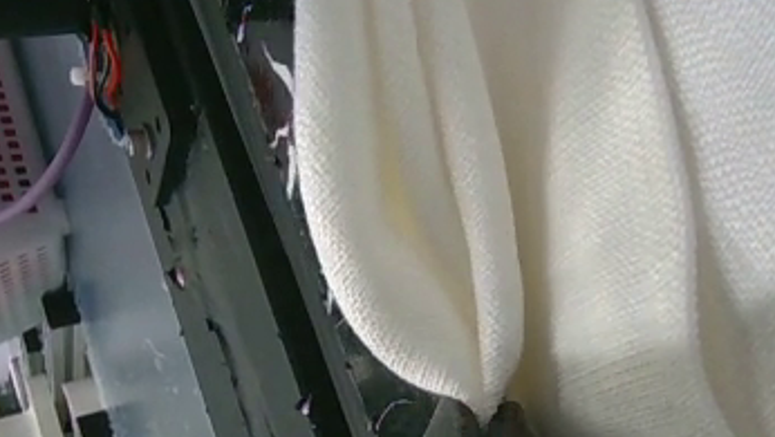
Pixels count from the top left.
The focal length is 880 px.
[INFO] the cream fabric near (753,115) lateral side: Right.
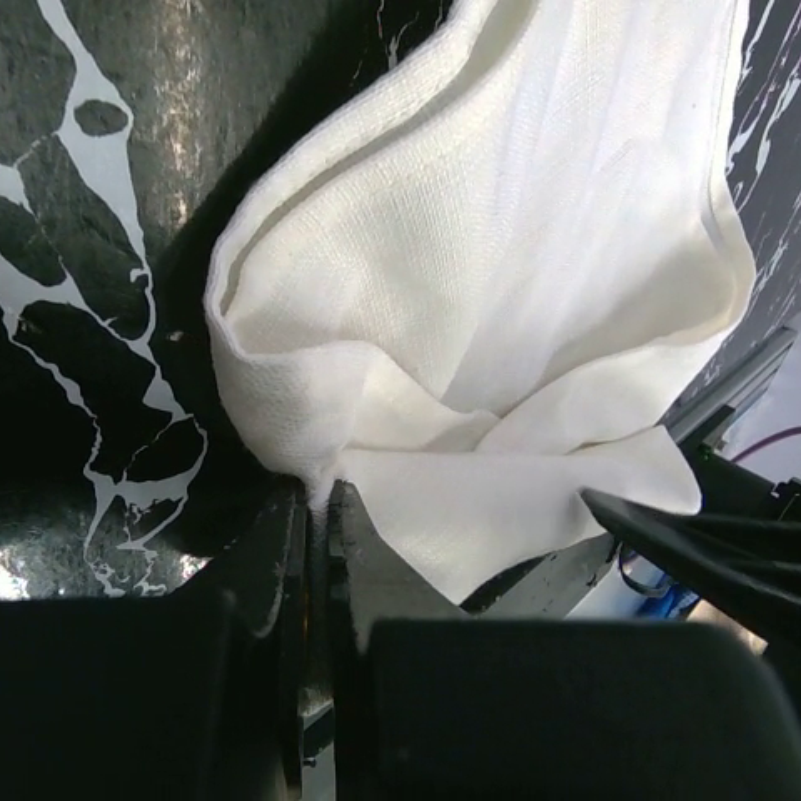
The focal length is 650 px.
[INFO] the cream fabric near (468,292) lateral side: Right.
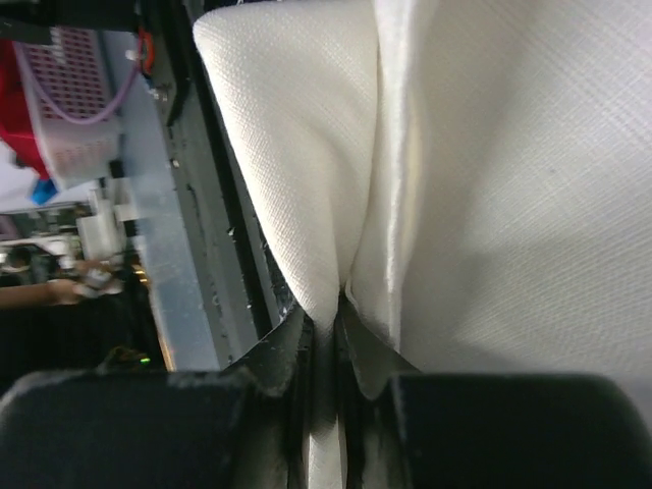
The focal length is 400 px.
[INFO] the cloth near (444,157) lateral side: Right.
